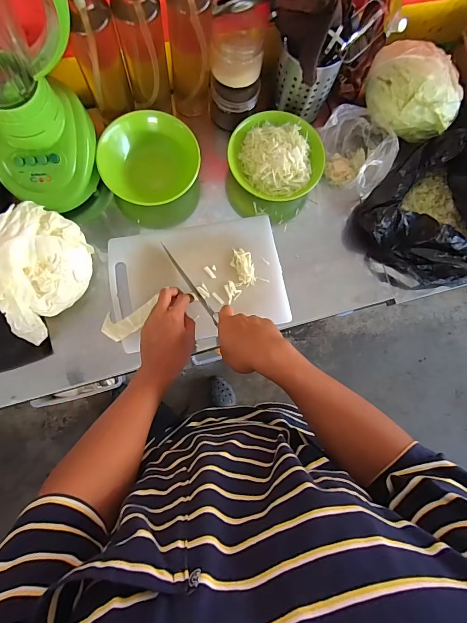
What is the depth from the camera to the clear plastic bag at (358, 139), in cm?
63.3
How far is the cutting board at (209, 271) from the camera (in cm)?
62.8
